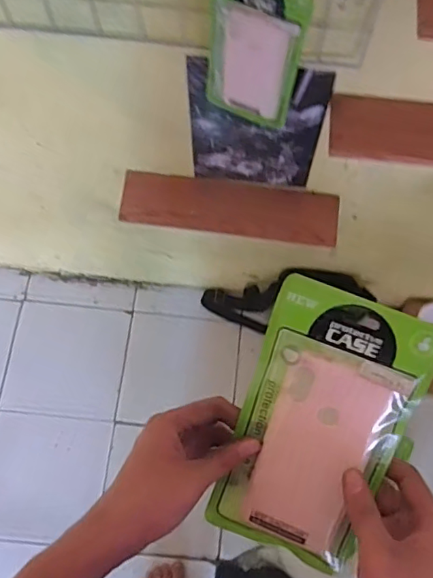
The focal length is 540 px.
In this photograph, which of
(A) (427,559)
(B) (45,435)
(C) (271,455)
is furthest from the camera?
(B) (45,435)

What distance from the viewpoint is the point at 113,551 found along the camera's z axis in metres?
0.359

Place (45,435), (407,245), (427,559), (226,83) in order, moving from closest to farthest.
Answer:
(427,559) → (226,83) → (407,245) → (45,435)

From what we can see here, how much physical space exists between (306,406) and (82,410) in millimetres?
1115

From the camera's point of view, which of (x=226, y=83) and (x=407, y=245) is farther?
(x=407, y=245)

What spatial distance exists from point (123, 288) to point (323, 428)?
3.879ft

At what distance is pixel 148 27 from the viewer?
702mm

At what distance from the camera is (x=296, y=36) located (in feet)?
1.947

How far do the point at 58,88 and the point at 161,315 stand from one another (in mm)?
712

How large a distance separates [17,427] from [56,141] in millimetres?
761

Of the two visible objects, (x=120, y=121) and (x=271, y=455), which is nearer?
(x=271, y=455)

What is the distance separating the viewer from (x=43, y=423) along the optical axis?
1380 millimetres

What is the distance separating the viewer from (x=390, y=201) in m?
1.068

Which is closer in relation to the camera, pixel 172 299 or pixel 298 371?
pixel 298 371

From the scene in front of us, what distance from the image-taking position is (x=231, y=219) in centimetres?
101.3

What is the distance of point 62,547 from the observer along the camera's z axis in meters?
0.354

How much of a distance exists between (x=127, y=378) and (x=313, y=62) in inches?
37.35

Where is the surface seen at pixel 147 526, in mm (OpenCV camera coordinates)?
(-46, 159, 361)

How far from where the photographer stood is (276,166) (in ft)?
3.066

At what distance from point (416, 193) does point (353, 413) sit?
2.531 ft

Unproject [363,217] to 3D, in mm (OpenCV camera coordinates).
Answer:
(306, -148, 1120)

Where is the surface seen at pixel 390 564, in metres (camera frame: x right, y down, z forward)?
(0.113, 0.179, 0.343)

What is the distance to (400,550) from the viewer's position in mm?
346
